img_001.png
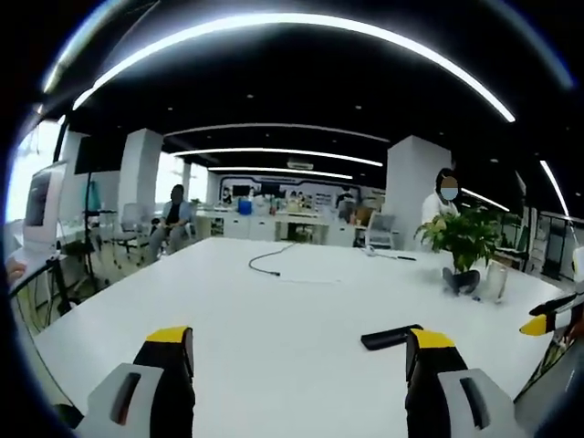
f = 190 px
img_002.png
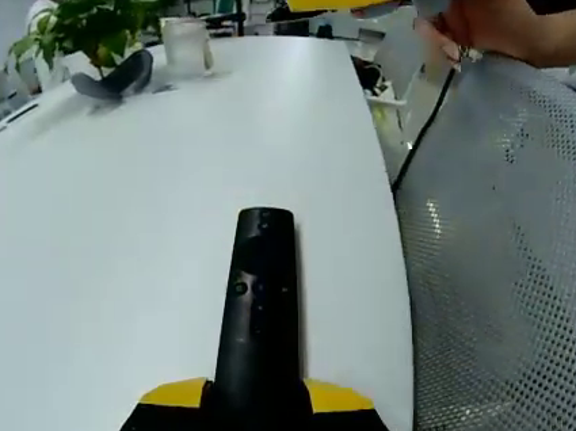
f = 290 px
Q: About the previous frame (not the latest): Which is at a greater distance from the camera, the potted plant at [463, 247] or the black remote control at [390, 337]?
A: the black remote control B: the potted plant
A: B
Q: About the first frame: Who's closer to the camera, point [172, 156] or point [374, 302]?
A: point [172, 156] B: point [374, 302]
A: B
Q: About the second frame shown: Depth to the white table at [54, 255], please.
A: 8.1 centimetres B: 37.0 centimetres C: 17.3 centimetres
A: C
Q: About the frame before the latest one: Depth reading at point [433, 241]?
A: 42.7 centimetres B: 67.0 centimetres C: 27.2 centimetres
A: B
